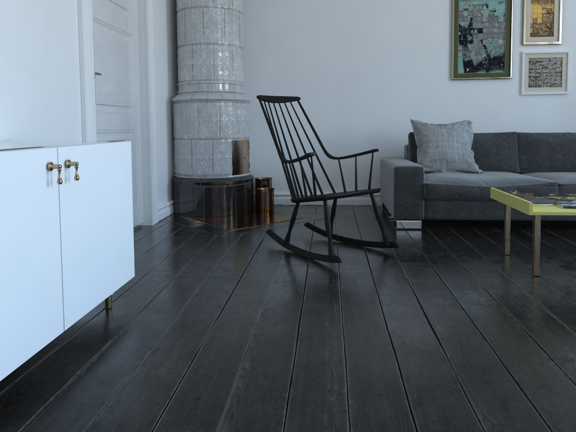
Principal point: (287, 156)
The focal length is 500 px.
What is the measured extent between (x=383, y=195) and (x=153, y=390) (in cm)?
323

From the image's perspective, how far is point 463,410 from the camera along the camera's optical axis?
138cm

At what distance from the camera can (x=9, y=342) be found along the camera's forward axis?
1.36m

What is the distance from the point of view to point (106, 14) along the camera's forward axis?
10.9ft

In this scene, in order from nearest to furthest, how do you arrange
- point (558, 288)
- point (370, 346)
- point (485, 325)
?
point (370, 346) → point (485, 325) → point (558, 288)

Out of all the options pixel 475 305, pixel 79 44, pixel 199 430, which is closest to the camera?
pixel 199 430

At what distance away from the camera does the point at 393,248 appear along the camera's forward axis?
10.5ft

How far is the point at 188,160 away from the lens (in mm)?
4351

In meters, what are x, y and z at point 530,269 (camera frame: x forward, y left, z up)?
(2.70, -1.32, -0.61)

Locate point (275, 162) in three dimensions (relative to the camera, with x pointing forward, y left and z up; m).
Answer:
(4.95, 0.12, -0.05)

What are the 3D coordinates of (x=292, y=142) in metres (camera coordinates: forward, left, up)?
(3.42, -0.03, 0.10)

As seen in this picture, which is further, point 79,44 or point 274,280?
point 79,44

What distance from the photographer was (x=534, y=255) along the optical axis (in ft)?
8.44

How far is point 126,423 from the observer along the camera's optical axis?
1333 millimetres

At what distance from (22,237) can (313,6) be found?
3.92 metres

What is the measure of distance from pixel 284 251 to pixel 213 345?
1344 millimetres

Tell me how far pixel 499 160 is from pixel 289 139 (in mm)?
1936

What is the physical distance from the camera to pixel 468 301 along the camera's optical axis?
2.22 metres

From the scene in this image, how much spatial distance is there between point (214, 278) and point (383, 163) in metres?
2.29

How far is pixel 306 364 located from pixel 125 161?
3.70 ft

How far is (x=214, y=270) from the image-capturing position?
8.96 feet

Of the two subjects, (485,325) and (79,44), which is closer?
(485,325)

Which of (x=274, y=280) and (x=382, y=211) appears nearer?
(x=274, y=280)
